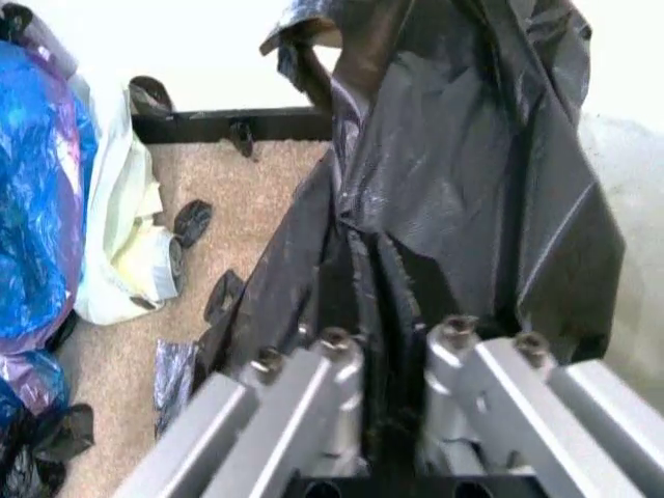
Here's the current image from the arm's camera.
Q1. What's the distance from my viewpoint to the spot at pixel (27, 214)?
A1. 0.385 m

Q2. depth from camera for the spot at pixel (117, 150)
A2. 0.467 m

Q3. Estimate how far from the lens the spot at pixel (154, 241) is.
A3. 0.456 m

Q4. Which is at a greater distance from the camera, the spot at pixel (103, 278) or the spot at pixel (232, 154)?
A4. the spot at pixel (232, 154)

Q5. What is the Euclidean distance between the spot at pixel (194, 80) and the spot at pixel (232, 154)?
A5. 0.096 m

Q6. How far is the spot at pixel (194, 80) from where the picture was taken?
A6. 0.492 m

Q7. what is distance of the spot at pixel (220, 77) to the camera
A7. 0.477 m

